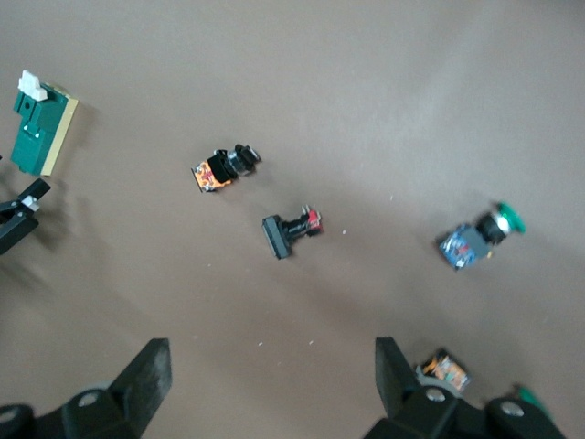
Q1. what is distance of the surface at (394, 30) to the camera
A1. ~37.5 centimeters

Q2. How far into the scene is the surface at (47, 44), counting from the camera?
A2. ~48.8 centimeters

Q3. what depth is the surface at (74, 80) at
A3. ~48.4 centimeters

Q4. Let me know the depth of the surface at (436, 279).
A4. ~39.4 centimeters

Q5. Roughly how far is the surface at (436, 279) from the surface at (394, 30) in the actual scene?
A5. ~27.4 centimeters

